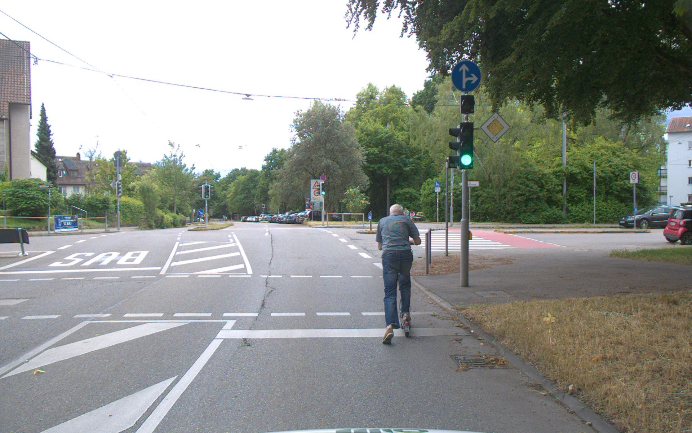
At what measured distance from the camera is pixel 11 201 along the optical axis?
33.9 metres

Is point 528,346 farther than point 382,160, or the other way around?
point 382,160

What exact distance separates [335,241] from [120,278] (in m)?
12.1

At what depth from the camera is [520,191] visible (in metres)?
41.3

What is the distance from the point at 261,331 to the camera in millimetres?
7493

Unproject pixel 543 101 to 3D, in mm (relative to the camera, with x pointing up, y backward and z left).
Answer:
(3592, -19729, -6491)

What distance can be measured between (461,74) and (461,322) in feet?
16.8

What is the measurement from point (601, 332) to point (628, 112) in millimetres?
13195

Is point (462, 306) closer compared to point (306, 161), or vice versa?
point (462, 306)

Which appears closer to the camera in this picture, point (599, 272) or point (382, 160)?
point (599, 272)

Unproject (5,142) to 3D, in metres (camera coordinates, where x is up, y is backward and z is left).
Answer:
(4.76, -41.36, 24.57)

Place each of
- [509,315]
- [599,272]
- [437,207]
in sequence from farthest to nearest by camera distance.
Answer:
1. [437,207]
2. [599,272]
3. [509,315]

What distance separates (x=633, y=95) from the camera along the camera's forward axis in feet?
55.4

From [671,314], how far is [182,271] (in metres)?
10.8

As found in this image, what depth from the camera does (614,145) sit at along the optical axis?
4412 cm

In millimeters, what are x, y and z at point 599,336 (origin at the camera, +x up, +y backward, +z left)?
(-1182, -5839, -2484)

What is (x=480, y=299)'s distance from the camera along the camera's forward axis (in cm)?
979

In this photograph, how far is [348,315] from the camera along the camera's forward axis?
8.60 m

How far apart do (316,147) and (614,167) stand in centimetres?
2396

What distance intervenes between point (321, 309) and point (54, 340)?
3789 millimetres

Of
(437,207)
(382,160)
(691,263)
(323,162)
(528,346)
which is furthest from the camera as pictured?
(382,160)

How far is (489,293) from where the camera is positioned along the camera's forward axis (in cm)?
1034

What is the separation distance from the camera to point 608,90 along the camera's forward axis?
17910 mm
